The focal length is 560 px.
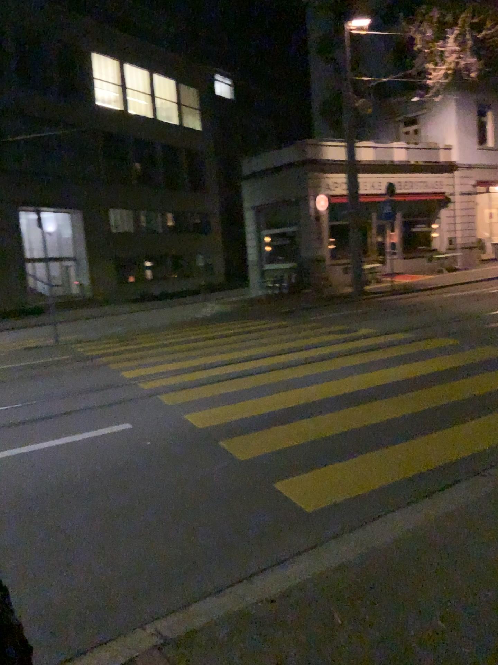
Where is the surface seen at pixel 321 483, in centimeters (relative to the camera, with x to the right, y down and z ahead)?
(55, 118, 416)

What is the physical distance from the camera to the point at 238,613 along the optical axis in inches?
104

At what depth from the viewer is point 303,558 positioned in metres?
3.17

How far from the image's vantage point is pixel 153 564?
10.7 feet

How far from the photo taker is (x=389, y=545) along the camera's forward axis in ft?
10.5

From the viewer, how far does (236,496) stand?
407 cm

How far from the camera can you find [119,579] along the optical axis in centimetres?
312

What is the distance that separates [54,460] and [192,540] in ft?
6.42

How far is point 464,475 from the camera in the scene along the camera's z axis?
4141mm

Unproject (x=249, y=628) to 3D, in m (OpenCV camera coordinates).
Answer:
(0.01, 1.37, 2.51)

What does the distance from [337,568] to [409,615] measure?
0.55m

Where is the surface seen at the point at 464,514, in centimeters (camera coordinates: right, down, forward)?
(137, 119, 351)

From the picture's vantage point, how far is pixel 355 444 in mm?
4840

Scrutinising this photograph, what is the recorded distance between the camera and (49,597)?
3.00m
